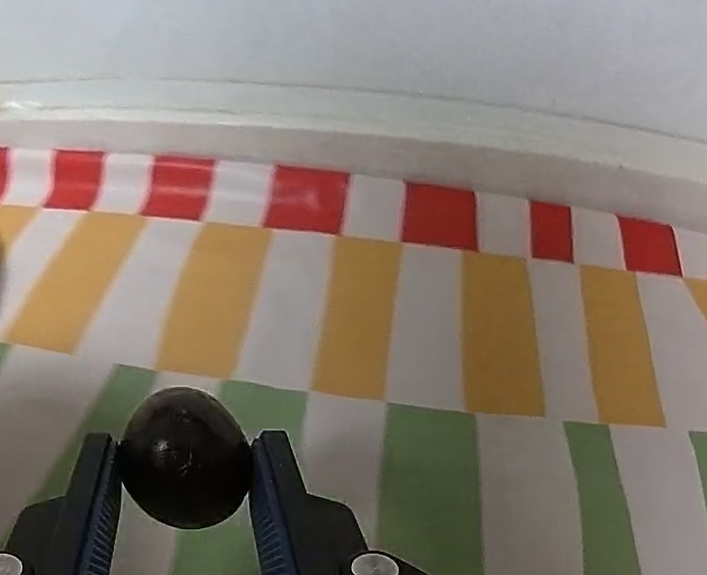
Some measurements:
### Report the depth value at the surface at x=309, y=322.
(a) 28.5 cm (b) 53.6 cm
(a)

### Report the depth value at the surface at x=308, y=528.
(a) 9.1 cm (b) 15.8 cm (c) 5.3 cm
(a)

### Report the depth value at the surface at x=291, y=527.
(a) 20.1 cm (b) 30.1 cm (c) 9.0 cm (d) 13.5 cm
(c)

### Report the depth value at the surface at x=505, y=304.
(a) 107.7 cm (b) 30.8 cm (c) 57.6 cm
(b)

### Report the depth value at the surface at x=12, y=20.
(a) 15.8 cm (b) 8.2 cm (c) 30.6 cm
(c)

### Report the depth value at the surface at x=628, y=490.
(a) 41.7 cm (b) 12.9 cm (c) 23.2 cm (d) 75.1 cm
(c)

